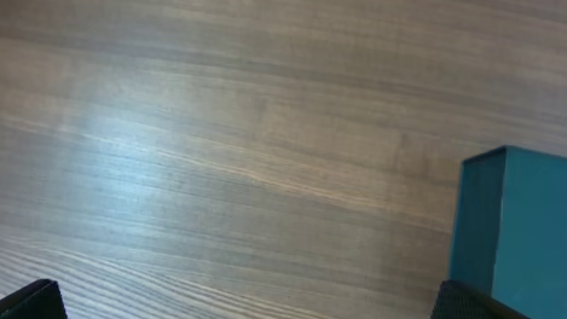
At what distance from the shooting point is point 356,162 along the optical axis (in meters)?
0.46

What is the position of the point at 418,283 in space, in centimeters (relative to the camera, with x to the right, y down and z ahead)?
(14.6, 13.4, 43.7)

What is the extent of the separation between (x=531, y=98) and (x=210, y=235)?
41.1 centimetres

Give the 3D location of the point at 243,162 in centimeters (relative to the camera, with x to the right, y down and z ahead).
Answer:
(-4.6, 0.3, 44.6)

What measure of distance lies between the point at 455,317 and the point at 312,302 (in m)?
0.35

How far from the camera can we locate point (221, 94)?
460 mm

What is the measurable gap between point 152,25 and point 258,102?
0.16m

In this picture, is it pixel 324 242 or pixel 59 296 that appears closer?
pixel 59 296

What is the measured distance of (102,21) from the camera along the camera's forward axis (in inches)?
18.38

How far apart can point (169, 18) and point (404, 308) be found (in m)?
0.43

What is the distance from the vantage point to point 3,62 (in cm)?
44.7

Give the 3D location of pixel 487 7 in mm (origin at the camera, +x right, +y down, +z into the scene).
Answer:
(255, -190, 509)

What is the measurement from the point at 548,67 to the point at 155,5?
487 millimetres

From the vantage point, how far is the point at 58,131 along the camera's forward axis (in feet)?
1.43

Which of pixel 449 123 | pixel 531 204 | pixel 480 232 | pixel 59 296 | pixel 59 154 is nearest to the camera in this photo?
pixel 59 296

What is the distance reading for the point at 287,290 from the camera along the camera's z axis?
1.389 ft

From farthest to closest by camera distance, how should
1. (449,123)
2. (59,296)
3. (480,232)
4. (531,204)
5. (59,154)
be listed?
(449,123) > (59,154) > (480,232) > (531,204) > (59,296)

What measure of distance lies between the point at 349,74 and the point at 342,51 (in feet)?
0.10

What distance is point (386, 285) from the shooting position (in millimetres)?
433

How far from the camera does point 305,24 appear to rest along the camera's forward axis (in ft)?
1.59

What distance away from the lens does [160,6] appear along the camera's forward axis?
0.48 meters

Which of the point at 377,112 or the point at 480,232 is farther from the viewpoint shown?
the point at 377,112

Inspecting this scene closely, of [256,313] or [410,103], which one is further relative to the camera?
[410,103]
